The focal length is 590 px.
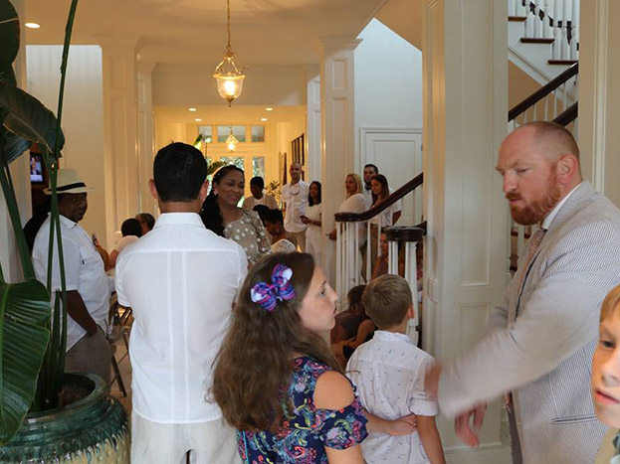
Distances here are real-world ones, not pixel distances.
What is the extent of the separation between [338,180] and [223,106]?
4491mm

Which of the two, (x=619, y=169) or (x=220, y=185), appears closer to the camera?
(x=619, y=169)

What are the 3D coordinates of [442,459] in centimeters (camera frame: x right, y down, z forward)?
(50, 87, 226)

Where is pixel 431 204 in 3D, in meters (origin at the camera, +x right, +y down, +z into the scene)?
(0.71, -0.16, 3.47)

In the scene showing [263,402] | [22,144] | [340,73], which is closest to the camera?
[263,402]

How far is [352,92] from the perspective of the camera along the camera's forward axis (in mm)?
7212

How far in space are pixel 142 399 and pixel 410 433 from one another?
1072mm

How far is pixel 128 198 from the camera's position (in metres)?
7.06

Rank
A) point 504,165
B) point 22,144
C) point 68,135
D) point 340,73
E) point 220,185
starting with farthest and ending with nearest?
1. point 68,135
2. point 340,73
3. point 220,185
4. point 22,144
5. point 504,165

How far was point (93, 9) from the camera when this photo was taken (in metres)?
5.98

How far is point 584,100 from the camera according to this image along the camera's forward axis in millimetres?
2100

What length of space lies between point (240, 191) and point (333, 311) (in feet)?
5.49

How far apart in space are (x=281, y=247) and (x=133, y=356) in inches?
91.6

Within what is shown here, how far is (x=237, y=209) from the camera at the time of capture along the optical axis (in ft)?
10.4

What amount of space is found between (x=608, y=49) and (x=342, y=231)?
3393 millimetres

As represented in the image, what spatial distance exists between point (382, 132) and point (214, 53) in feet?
10.1

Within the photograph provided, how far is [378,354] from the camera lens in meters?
2.35

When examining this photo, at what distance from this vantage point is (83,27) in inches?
263

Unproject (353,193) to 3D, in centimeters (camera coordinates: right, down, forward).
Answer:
(50, -44, 674)

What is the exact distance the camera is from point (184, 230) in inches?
68.6

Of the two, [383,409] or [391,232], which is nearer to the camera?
[383,409]

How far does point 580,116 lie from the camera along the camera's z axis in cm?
214

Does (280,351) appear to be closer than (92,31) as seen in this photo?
Yes
